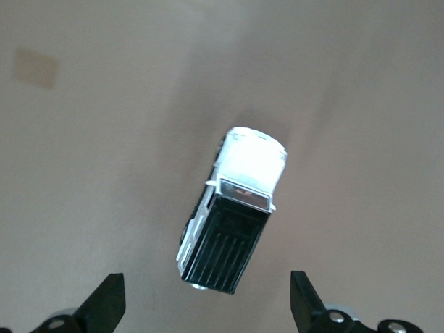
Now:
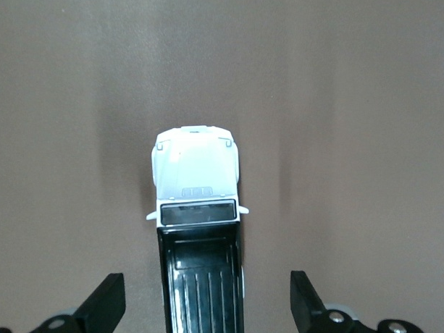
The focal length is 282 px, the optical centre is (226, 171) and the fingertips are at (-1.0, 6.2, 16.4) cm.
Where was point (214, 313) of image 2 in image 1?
[224, 268]
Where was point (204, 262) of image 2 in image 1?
[235, 230]
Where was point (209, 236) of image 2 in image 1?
[247, 214]
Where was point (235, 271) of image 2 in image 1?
[252, 244]
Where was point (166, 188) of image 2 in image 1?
[228, 169]
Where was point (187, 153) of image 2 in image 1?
[252, 151]
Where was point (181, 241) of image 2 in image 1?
[228, 209]
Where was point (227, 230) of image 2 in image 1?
[260, 215]
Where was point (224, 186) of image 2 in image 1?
[266, 184]
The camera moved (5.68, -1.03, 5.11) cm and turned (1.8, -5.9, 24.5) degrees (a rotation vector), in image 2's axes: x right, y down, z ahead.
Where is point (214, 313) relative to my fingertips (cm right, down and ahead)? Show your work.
In image 1: (224, 268)
Lens distortion: small
With the camera's turn undone = (224, 268) rotated by (-1.8, 5.9, -24.5) degrees = (296, 265)
Shift in x = 296 - 214 = 82 px
Pixels from centre = 296 - 226 = 70 px
Depth = (focal length × move right - pixels from centre × move ahead) / shift = (282 × 5.68 - 70 × 5.11) / 82 = (1601.76 - 357.7) / 82 = 1244.06 / 82 = 15.2 cm
Right of the camera = (x - centre x) × depth / focal length = (214 - 226) × 15.2 / 282 = -0.6 cm
Down from the camera = (y - centre y) × depth / focal length = (313 - 171) × 15.2 / 282 = 7.7 cm
From the fingertips = (right, down, depth) - fingertips = (-0.6, 7.7, 15.2) - (-1.0, 6.2, 16.4) = (0.4, 1.5, -1.2) cm
If I closed now, would that point be between the fingertips? maybe
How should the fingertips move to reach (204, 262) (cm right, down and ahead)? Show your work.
In image 1: (235, 230)
Lens distortion: small
With the camera's turn undone = (235, 230) rotated by (-1.8, 5.9, -24.5) degrees = (290, 224)
Shift in x = 290 - 204 = 86 px
Pixels from centre = 290 - 226 = 64 px
Depth = (focal length × move right - pixels from centre × move ahead) / shift = (282 × 5.68 - 64 × 5.11) / 86 = (1601.76 - 327.04) / 86 = 1274.72 / 86 = 14.8 cm
Right of the camera = (x - centre x) × depth / focal length = (204 - 226) × 14.8 / 282 = -1.2 cm
Down from the camera = (y - centre y) × depth / focal length = (262 - 171) × 14.8 / 282 = 4.8 cm
From the fingertips = (right, down, depth) - fingertips = (-1.2, 4.8, 14.8) - (-1.0, 6.2, 16.4) = (-0.2, -1.4, -1.6) cm
If I closed now, would that point be between the fingertips? maybe
